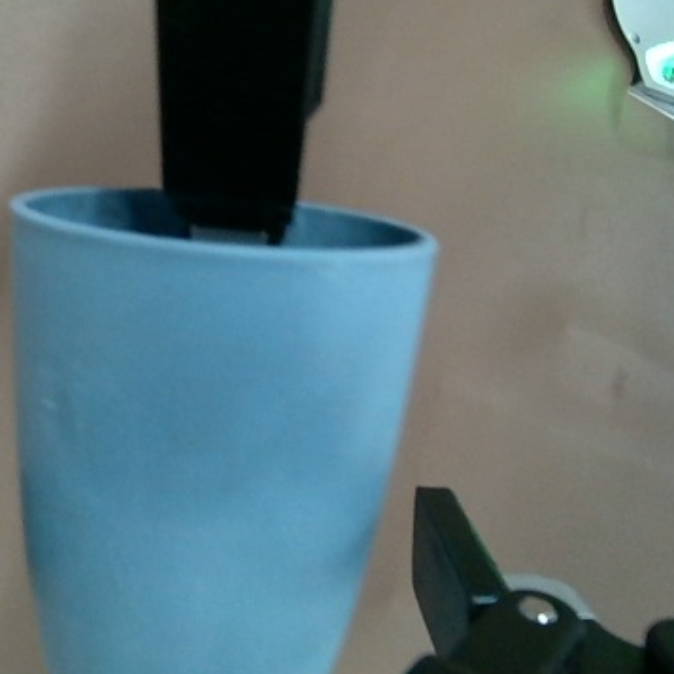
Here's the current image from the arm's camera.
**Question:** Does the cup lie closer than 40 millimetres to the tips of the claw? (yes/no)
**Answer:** no

